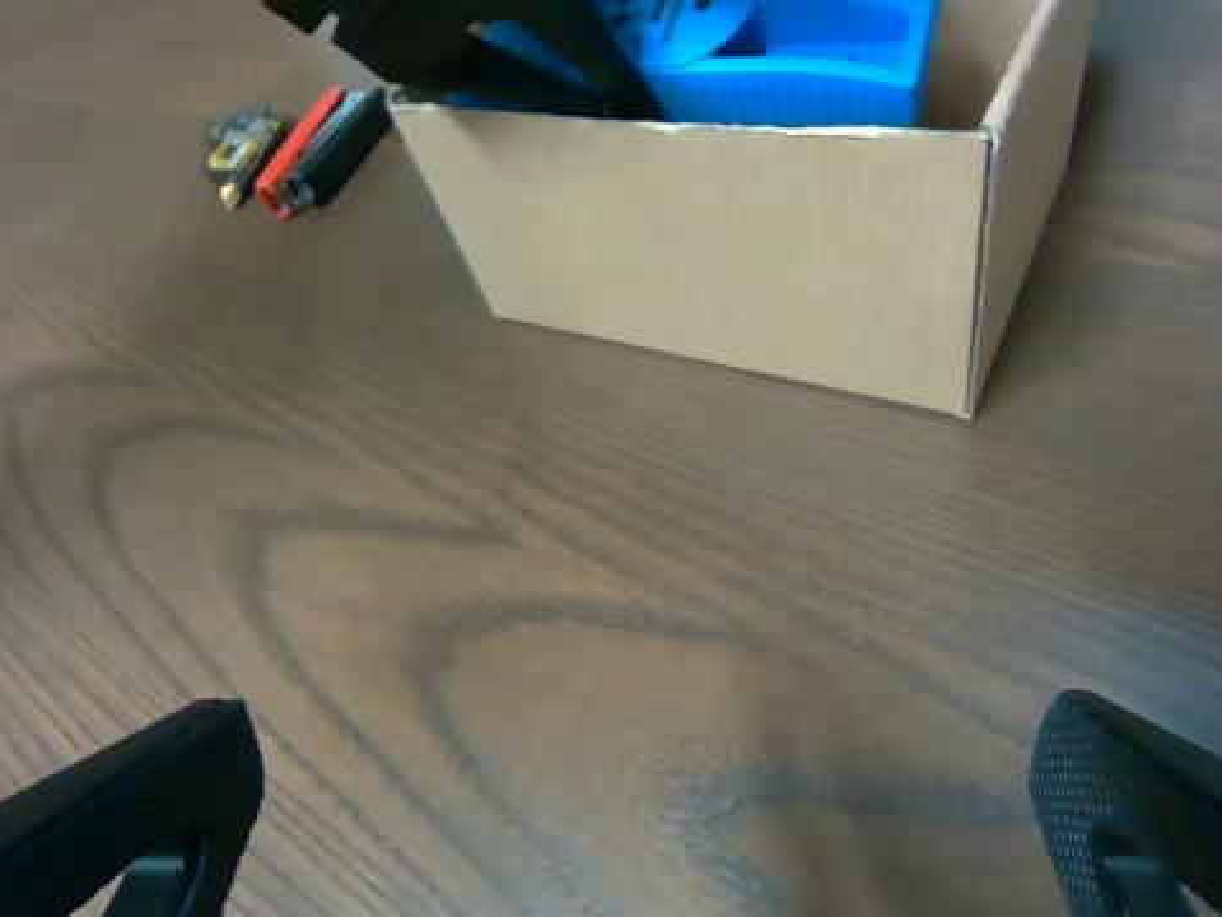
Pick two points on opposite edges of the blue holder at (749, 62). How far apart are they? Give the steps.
Actual size ≈ 7.6 cm
Opposite edges: (635, 63), (927, 63)
Size in pixels = 927 − 635 = 292 px
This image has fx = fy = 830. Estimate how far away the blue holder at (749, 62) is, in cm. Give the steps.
Depth = focal length × actual size ÷ size in pixels = 830 × 7.6 ÷ 292 = 21.6 cm
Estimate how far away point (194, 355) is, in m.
0.38
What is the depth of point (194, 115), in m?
0.56
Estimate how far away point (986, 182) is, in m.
0.19
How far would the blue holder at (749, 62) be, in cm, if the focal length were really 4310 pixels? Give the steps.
Depth = focal length × actual size ÷ size in pixels = 4310 × 7.6 ÷ 292 = 112.2 cm
